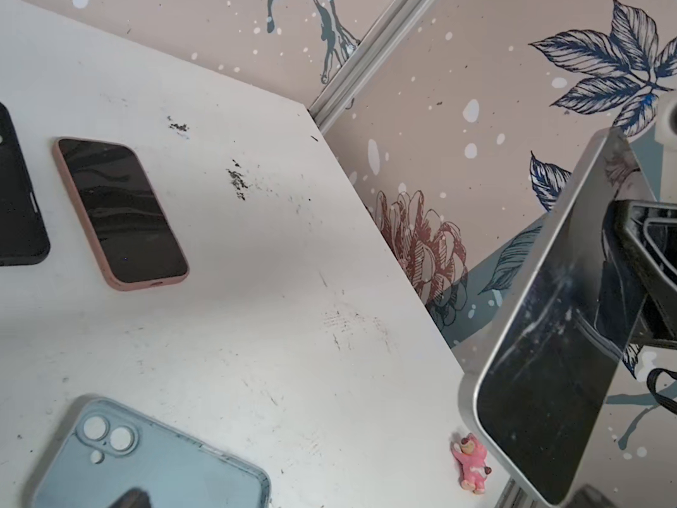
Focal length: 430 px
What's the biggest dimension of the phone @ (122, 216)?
Somewhere around 15.0 cm.

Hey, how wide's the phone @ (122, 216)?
About 7.3 cm.

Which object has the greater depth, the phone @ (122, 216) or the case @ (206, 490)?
The phone is the more distant one.

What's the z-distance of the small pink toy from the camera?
Maybe 52.1 cm.

